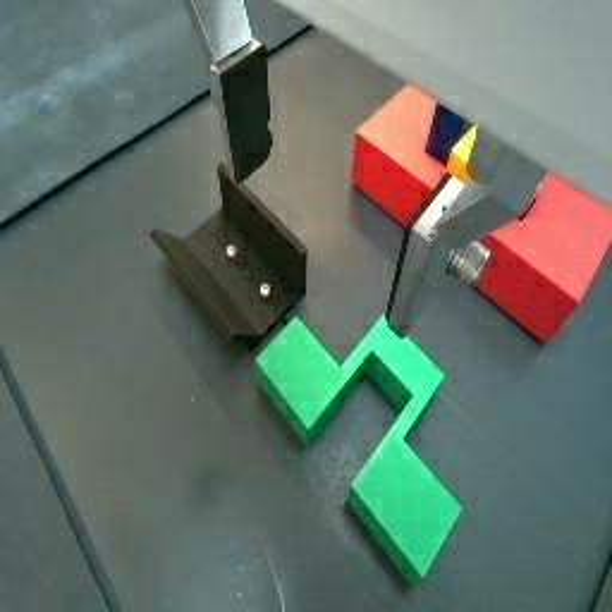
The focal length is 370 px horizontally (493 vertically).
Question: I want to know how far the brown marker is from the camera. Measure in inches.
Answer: No brown marker in view

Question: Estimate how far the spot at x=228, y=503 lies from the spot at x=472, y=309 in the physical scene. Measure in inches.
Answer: 10.0 inches

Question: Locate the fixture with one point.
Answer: x=235, y=264

